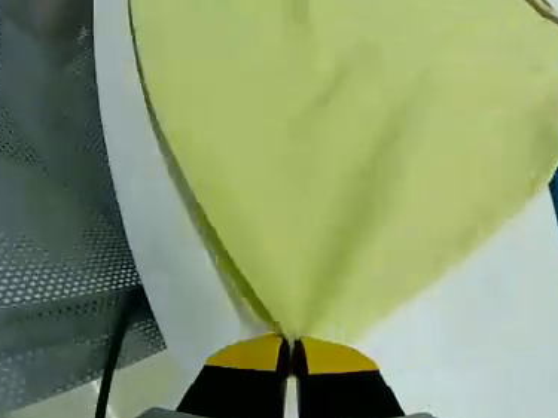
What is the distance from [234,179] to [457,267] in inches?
4.80

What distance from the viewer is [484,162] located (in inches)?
5.82

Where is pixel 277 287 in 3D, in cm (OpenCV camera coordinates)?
(-0.1, 3.4, 13.2)

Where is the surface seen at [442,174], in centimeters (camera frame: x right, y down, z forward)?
(8.4, -1.7, 14.5)

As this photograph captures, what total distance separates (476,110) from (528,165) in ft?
0.162

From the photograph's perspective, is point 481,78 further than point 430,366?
Yes

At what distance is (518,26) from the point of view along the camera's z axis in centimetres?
17.2

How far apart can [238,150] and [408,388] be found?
0.148 metres

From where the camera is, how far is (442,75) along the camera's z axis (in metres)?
0.157

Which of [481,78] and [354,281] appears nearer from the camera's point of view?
[354,281]

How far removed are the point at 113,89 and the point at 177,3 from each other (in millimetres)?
71

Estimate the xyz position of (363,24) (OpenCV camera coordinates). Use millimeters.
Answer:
(52, -111, 162)

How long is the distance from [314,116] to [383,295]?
91 mm

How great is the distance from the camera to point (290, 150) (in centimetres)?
14.5

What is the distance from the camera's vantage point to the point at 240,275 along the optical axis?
0.142 metres

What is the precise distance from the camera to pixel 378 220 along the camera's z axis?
137 mm

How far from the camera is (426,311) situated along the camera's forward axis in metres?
0.142

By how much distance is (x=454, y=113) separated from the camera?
0.152 m

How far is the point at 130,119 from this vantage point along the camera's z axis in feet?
0.522

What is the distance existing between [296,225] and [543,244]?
0.166 meters

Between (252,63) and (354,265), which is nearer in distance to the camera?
(354,265)
